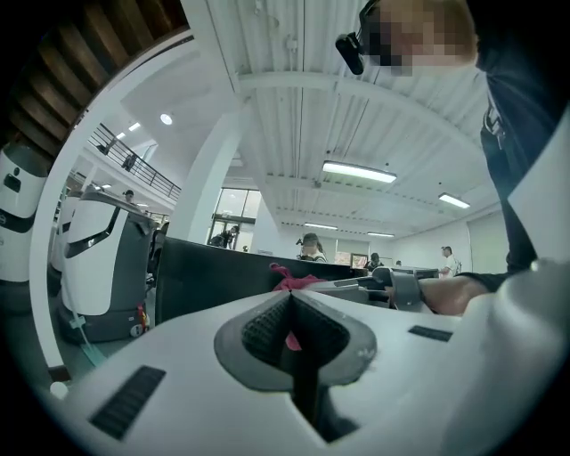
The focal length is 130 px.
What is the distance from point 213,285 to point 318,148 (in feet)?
7.50

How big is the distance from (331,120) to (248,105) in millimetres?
1049

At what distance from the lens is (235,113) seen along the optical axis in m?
1.20

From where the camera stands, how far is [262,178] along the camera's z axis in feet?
8.62

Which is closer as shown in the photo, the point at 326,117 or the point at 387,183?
the point at 326,117

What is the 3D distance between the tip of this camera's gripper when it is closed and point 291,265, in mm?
103

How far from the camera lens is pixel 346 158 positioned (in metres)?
2.05

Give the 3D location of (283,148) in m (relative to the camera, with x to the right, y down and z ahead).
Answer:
(-0.060, -1.269, 2.075)

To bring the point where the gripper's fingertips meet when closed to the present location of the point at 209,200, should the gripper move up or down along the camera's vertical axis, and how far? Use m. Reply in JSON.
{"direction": "up", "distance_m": 0.251}

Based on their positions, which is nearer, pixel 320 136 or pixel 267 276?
pixel 267 276

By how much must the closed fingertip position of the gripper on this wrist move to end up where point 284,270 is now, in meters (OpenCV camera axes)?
(-0.012, 0.019, 0.095)

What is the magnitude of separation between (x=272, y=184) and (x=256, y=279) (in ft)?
9.32

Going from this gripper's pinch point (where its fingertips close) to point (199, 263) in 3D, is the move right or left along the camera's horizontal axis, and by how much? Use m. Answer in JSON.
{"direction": "left", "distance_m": 0.161}

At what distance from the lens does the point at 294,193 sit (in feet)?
11.57

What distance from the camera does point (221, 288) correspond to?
198mm

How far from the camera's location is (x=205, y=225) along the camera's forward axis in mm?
1028

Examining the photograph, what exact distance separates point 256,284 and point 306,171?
2.68m

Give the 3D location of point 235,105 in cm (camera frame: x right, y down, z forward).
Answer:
(-56.0, -128.9, 112.6)

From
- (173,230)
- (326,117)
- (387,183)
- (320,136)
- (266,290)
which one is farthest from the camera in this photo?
(387,183)

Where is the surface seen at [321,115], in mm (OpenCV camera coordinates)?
(426, -1376, 1402)

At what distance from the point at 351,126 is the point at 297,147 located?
0.88 m

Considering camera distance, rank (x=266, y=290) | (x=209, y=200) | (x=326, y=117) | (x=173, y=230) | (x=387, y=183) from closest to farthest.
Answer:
(x=266, y=290) < (x=173, y=230) < (x=209, y=200) < (x=326, y=117) < (x=387, y=183)

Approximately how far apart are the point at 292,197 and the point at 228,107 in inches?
109.68

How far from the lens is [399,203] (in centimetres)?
262.6

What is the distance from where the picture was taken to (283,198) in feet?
12.69

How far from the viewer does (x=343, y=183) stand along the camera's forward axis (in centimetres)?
273.2
